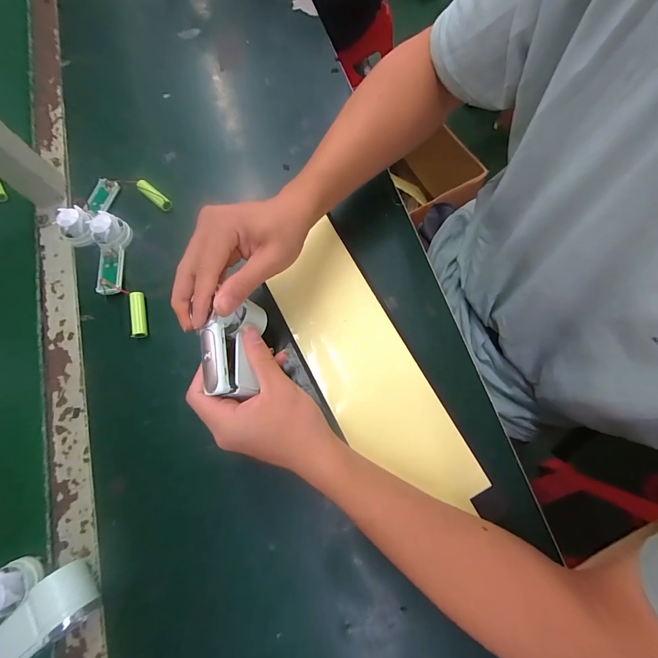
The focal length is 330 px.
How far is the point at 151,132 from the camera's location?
440mm

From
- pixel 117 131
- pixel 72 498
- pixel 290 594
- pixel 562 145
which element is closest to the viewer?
pixel 562 145

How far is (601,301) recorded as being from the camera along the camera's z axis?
24.9 centimetres

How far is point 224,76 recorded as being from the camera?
468 millimetres

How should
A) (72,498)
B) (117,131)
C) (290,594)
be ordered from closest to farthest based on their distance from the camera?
(290,594) → (72,498) → (117,131)

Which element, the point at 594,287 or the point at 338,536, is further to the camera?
the point at 338,536

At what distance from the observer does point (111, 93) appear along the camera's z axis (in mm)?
459

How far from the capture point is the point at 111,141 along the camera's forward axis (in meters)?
0.442

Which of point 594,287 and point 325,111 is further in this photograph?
point 325,111

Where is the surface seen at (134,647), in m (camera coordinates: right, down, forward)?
(-0.165, 0.271, 0.280)

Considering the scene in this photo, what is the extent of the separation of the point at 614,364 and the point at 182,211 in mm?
464

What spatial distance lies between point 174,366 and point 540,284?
0.374m

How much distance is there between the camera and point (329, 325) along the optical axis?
36.2 cm

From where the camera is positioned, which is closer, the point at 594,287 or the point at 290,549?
the point at 594,287

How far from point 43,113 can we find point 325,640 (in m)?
0.718

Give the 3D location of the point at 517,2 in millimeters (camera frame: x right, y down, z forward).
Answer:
(128, -221, 222)

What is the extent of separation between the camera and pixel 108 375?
354 millimetres

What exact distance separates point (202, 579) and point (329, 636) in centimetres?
12.1

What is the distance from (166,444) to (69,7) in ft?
2.294

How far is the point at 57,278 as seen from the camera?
1.277ft

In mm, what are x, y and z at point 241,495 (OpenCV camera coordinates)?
(-85, 162, 321)

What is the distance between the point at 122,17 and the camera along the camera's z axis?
0.514 meters

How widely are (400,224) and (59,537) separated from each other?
479 mm
